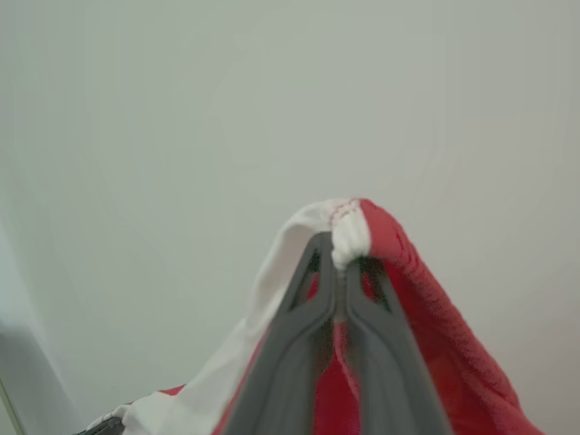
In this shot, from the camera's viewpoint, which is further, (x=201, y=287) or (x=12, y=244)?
(x=12, y=244)

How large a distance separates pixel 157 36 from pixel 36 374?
85.6 cm

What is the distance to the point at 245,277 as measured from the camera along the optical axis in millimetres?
568

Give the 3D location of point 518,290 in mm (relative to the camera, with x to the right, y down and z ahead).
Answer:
(175, 57, 323)

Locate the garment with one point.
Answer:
(437, 361)

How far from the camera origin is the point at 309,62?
0.396 meters

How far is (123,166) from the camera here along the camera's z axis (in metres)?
0.664

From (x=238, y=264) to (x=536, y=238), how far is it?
0.358 meters

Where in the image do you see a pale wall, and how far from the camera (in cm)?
(490, 42), 28.3 cm

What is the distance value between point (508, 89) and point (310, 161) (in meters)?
0.201

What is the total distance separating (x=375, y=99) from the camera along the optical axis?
360 millimetres

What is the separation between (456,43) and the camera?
0.980 feet

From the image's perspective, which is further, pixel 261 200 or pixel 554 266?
pixel 261 200

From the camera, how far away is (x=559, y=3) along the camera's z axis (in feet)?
0.812

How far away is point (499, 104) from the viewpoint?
11.51 inches

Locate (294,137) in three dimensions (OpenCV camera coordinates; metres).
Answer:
(0.005, -0.080, 0.436)

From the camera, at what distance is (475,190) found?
325 millimetres

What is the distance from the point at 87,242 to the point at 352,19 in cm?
62.5

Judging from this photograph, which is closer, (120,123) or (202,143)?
(202,143)
